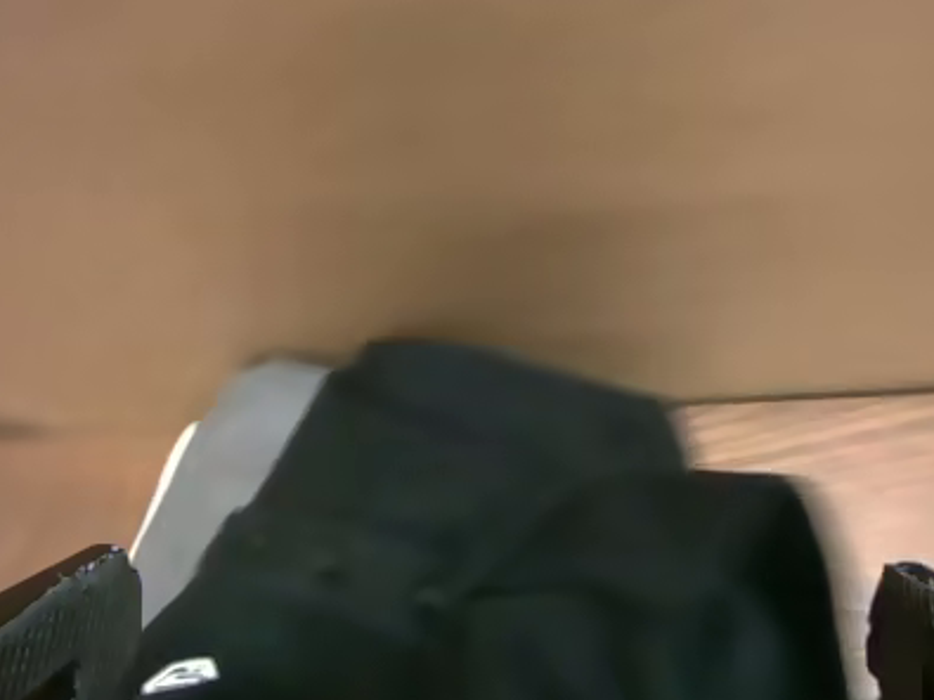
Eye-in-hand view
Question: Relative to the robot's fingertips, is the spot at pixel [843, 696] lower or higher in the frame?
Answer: Lower.

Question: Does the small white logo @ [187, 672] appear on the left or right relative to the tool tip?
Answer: Left.

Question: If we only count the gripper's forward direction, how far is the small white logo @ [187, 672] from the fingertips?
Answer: 12.1 centimetres.

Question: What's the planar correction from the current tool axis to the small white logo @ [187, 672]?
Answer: Left by 11.6 centimetres, down by 16.5 centimetres.

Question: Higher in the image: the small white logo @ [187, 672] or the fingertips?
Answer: The fingertips.

